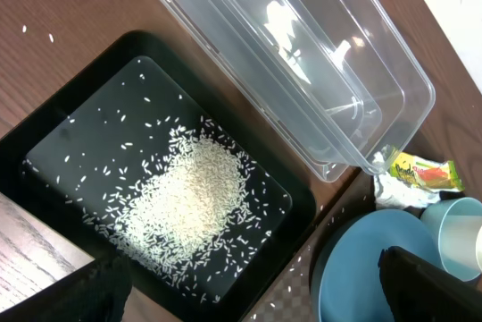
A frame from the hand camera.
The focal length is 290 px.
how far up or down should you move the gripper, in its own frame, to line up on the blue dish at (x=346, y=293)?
260 millimetres down
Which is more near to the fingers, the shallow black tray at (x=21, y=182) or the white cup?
the shallow black tray
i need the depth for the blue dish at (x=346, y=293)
390 millimetres
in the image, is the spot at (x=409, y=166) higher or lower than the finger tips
higher
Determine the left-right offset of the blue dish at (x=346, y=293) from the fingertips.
127 millimetres to the right
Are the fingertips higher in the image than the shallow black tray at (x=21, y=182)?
no
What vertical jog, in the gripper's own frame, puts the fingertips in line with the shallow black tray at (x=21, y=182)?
60 millimetres down
